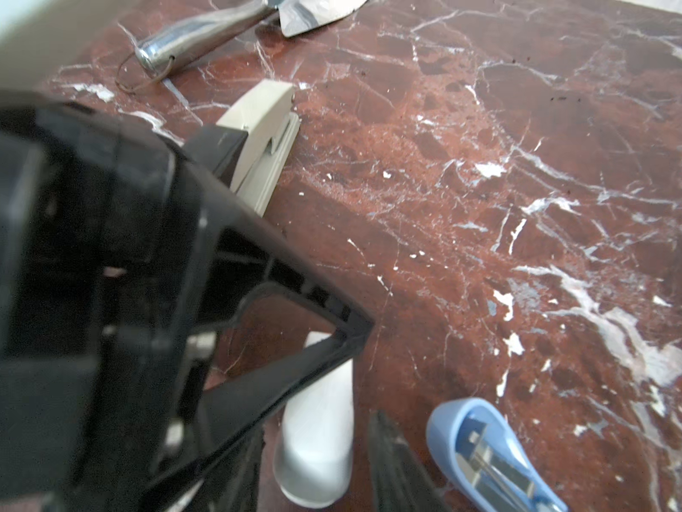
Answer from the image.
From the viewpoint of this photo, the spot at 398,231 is 0.193 m away.
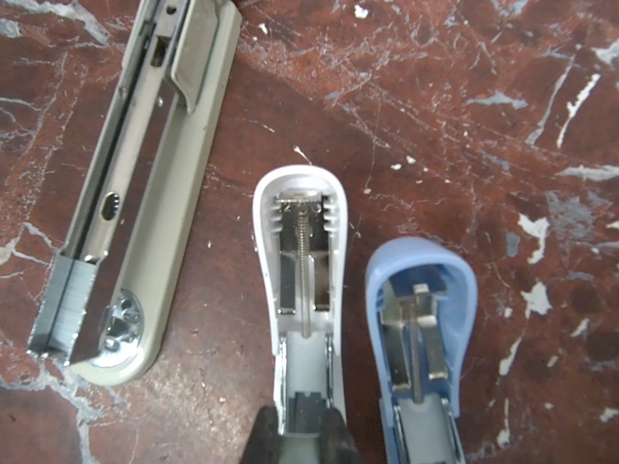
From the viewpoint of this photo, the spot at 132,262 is 0.130 m away.
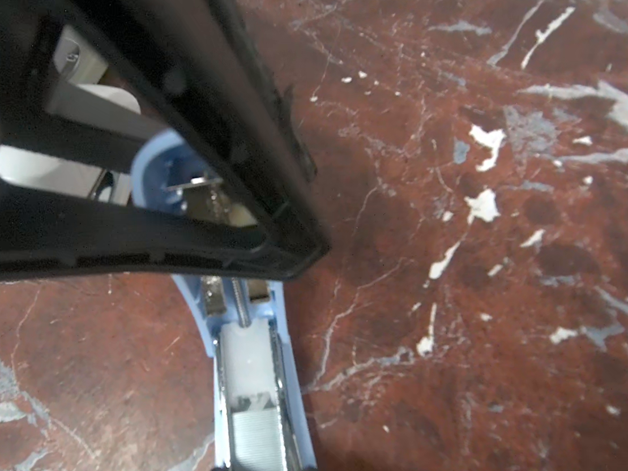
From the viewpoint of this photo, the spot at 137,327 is 0.119 m away.
